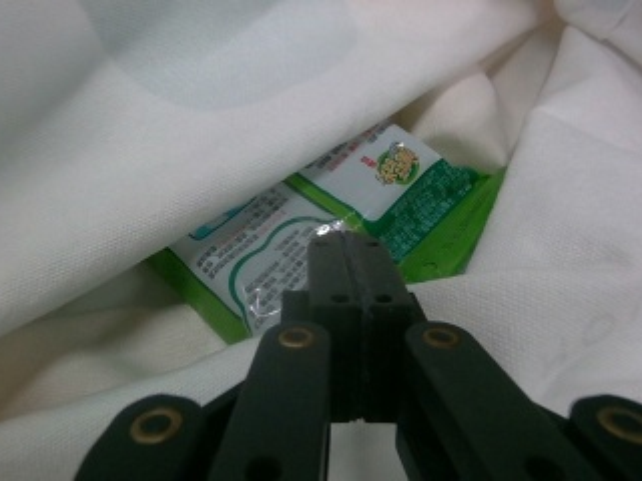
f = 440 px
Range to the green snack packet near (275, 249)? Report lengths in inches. It's about 5.4 inches away.
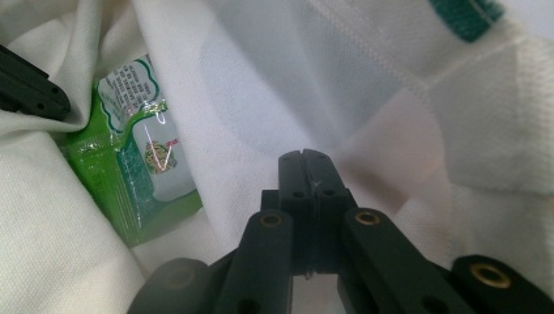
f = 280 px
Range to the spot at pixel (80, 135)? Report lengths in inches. It's about 6.3 inches away.
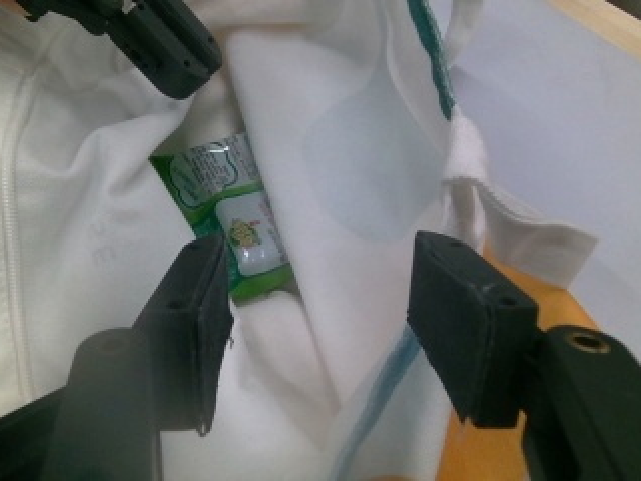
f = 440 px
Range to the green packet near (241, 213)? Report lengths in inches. It's about 9.1 inches away.
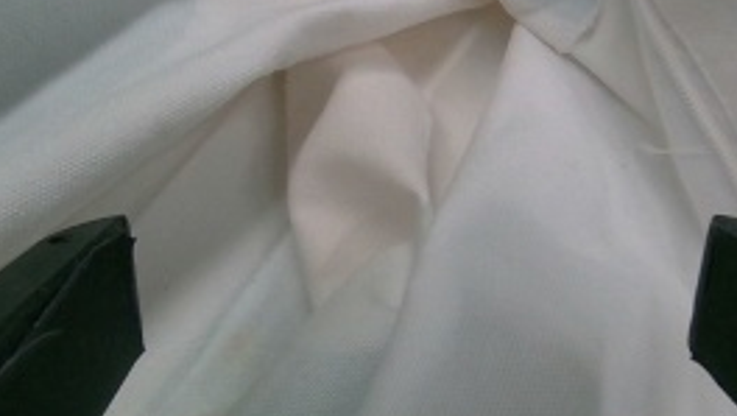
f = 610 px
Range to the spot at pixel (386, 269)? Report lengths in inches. It's about 5.6 inches away.
